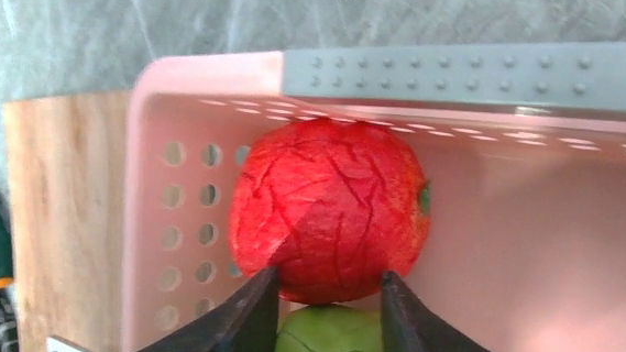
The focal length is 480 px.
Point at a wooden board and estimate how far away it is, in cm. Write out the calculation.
Pixel: (65, 129)
Opposite edges: (65, 96), (82, 346)
Size in pixels = √((82 − 65)² + (346 − 96)²) = 251 px
Real size ≈ 16.8 cm
Distance = focal length × real size ÷ size in pixels = 480 × 16.8 ÷ 251 = 32.1 cm
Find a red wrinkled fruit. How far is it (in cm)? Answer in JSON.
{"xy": [330, 202], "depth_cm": 13.5}
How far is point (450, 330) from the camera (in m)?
0.095
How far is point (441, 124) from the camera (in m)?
0.131
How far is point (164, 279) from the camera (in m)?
0.162
